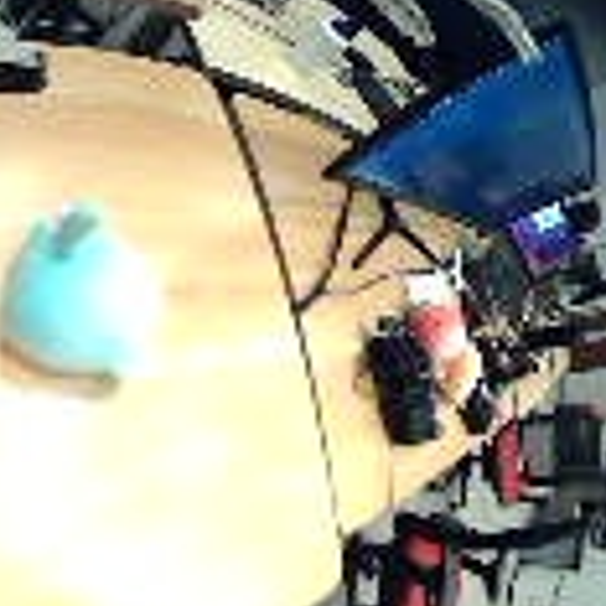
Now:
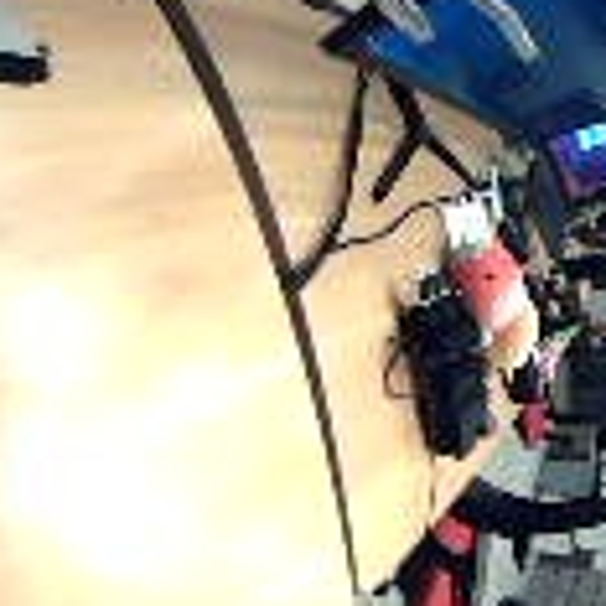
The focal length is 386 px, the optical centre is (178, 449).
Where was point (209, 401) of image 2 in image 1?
[251, 351]
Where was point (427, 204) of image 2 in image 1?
[396, 273]
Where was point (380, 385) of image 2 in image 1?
[351, 387]
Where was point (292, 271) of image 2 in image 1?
[297, 304]
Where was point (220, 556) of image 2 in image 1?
[252, 438]
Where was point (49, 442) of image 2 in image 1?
[177, 347]
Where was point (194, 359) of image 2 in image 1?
[244, 329]
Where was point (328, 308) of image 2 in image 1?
[317, 330]
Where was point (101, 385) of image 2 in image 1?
[202, 328]
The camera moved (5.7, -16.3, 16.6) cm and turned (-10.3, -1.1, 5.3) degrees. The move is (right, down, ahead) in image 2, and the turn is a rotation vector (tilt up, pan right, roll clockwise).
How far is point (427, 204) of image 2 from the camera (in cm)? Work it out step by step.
Match in image 1: (396, 273)
Lens distortion: too large to triangulate
Estimated depth: about 42.7 cm
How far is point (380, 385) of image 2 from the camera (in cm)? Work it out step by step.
Match in image 1: (351, 387)
Lens distortion: too large to triangulate
Estimated depth: about 38.4 cm
